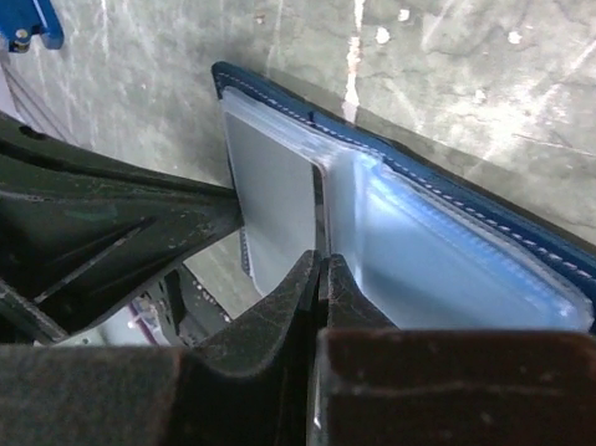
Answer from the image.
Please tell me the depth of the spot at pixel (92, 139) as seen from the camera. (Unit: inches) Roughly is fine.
15 in

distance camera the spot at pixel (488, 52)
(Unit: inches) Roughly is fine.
4 in

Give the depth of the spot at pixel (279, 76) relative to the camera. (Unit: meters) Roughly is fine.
0.16 m

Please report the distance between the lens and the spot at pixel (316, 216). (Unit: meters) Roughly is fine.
0.14 m

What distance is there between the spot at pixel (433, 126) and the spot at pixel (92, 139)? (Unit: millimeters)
337 mm

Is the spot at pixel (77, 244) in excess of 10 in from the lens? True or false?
false

